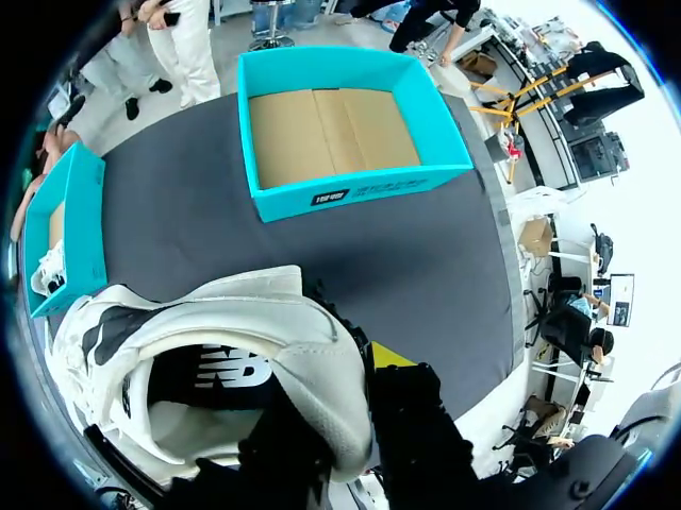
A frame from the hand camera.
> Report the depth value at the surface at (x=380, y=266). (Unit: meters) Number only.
0.430
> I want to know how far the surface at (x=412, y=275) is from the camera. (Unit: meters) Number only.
0.454
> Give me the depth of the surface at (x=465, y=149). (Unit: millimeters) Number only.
345
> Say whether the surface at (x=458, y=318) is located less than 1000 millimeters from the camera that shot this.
yes
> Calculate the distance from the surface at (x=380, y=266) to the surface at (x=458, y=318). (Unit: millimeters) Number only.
247
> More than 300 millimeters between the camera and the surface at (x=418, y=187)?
yes
